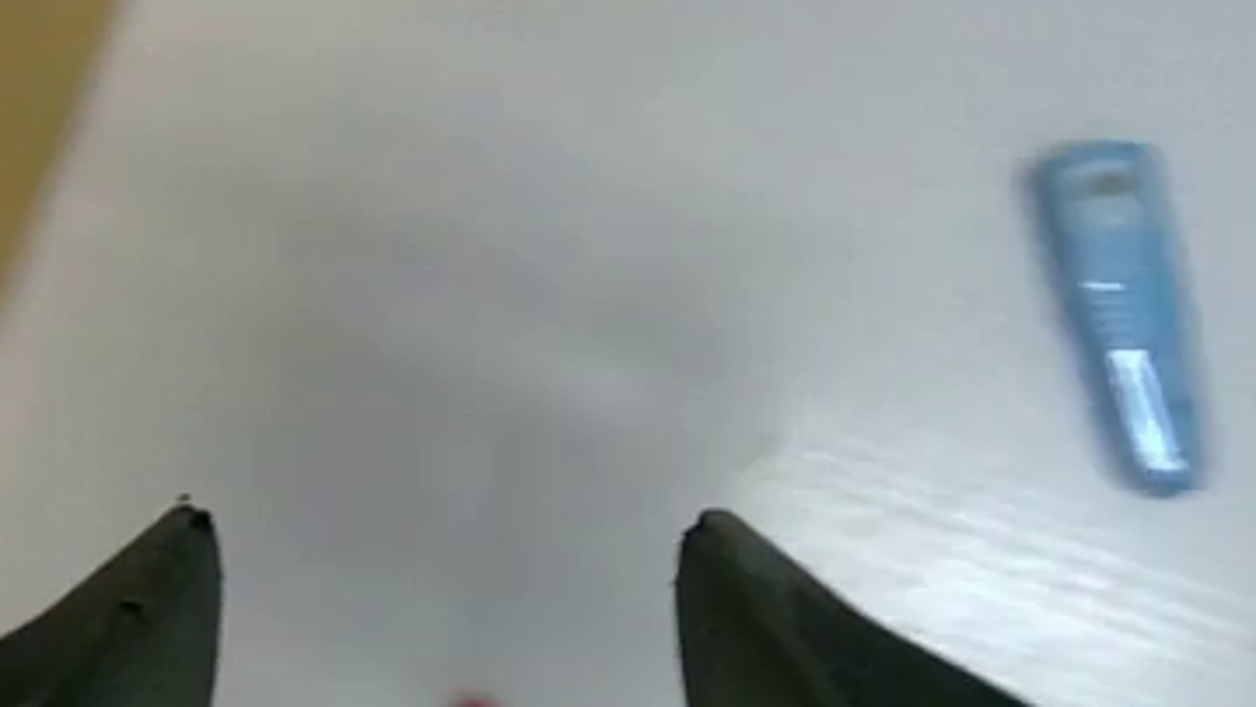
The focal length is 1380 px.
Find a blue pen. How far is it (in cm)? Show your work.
Position in the image: (1103, 215)
Endpoints: (1089, 145), (1165, 494)
Size in pixels = √((1165 - 1089)² + (494 - 145)²) = 357 px
Real size ≈ 8.4 cm
Distance from the camera = focal length · real size / size in pixels = 1380 · 8.4 / 357 = 32.5 cm
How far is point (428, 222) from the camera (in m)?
0.355
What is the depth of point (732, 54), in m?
0.347
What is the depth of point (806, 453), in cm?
34.0
